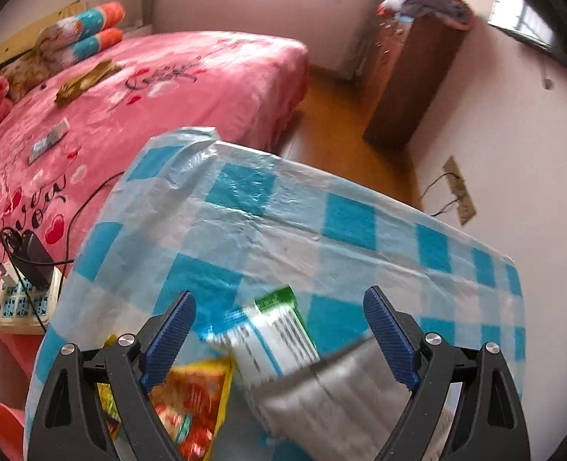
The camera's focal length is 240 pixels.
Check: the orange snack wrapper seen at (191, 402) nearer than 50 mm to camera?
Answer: No.
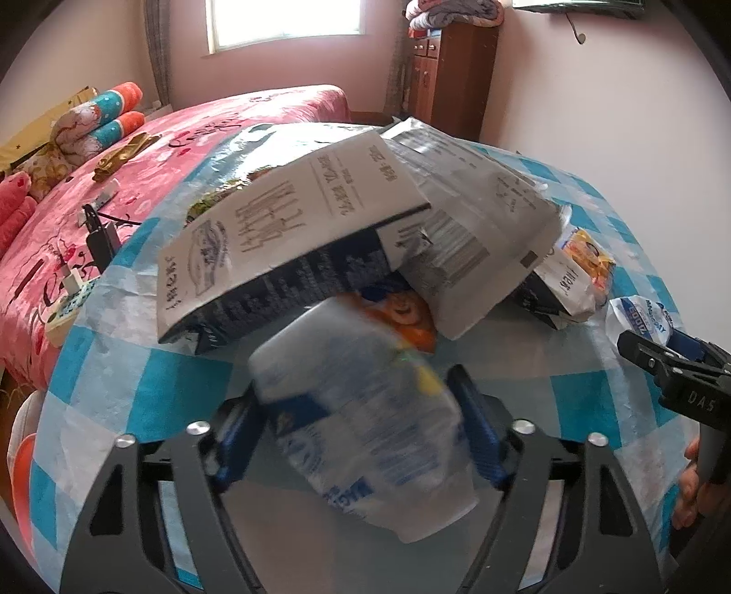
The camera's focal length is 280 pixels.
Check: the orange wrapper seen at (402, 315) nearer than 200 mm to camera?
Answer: Yes.
